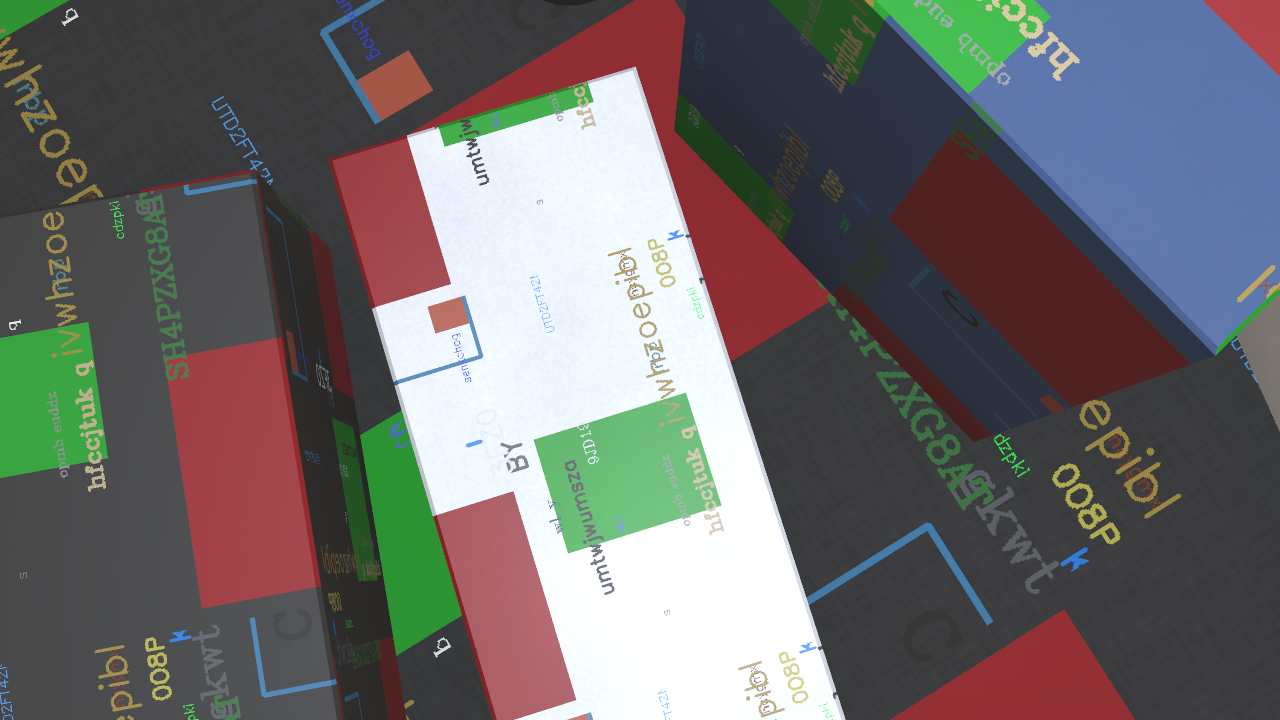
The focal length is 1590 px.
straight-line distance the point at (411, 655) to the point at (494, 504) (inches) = 3.4
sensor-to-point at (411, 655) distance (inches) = 14.2
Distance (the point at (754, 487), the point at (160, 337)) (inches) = 4.4
